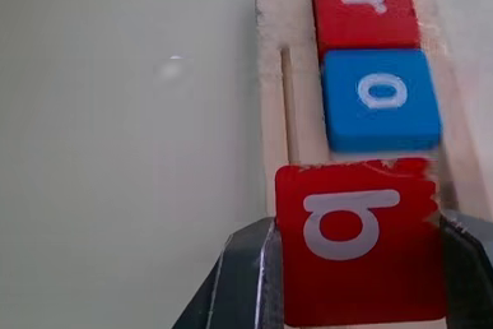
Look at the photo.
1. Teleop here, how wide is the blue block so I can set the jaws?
3.2 cm
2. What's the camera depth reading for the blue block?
14.5 cm
